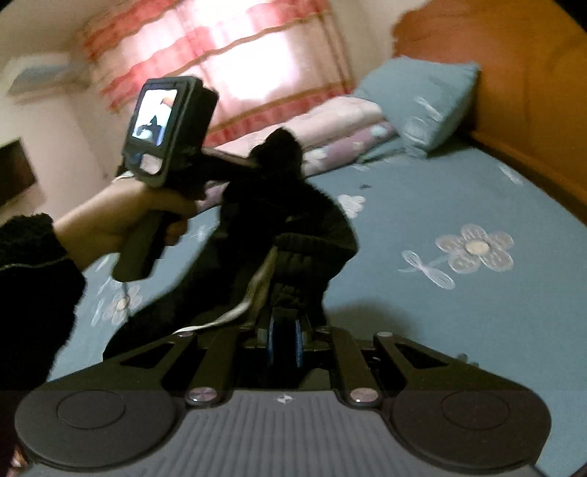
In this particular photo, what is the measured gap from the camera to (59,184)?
1.671 metres

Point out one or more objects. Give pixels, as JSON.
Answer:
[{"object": "black fuzzy sleeve", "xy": [33, 272]}]

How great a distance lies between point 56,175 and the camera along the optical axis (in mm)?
1637

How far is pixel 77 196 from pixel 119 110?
0.979 metres

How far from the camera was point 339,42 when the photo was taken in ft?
5.930

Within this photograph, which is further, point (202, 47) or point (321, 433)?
point (202, 47)

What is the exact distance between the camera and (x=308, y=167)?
972 mm

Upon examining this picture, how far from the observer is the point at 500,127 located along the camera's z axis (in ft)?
1.842

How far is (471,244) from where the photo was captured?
44.1 cm

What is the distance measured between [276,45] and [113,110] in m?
1.714

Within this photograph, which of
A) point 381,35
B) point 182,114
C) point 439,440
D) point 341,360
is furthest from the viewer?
point 381,35

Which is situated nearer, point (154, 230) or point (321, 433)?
point (321, 433)

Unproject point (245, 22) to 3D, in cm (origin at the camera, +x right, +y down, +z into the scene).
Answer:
(-34.5, -198.2, 171.3)

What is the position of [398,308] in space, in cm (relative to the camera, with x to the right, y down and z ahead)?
(18.0, 8.8, 40.4)

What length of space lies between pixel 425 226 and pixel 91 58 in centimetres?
323.7

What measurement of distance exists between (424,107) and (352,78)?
1.688 m

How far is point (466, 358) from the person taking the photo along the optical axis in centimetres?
28.6

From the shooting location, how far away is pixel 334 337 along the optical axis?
9.1 cm
